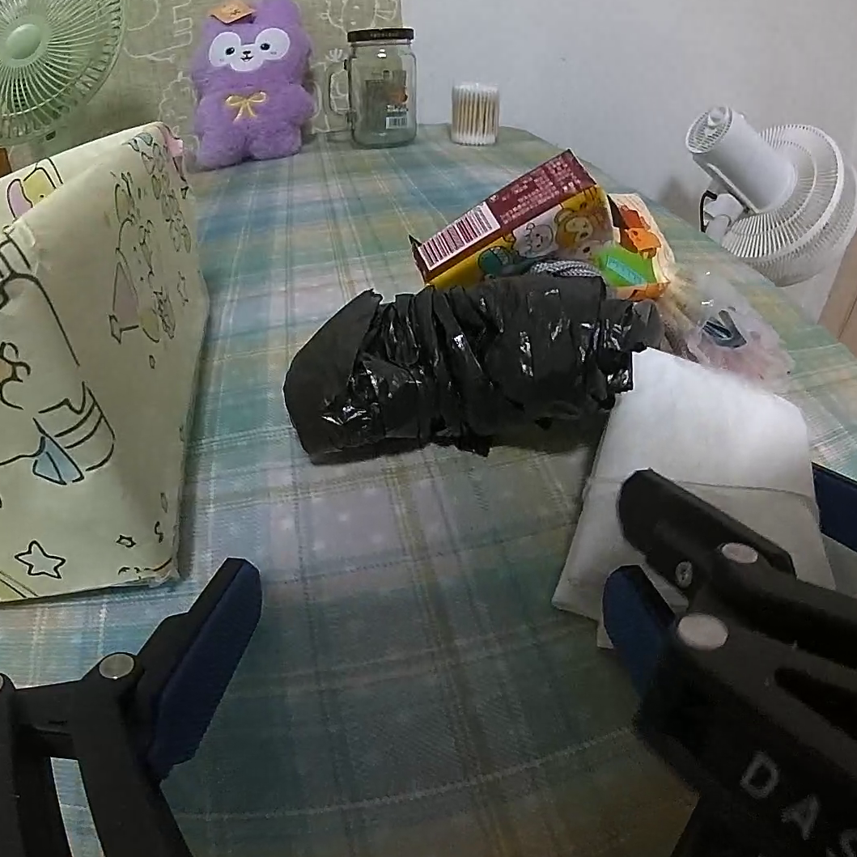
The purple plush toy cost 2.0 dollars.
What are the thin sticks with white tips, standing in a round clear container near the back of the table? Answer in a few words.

Cotton swabs

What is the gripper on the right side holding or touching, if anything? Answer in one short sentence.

Its jaws are over a flat, soft-looking white bundle, but it isn't clear whether they are touching it.

What's the z-distance of the purple plush at pixel (254, 82) from the camera?

41.2 cm from the camera.

open gripper how much for the crumpled black plastic bag at pixel (464, 367)?

Just about 5.3 cm.

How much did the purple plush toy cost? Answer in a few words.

2.0 dollars

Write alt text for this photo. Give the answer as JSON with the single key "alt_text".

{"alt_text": "Black gripper jaws over a plaid-covered table with a crumpled black plastic bundle, a colourful box, a purple plush toy, a glass jar and fans in the background."}

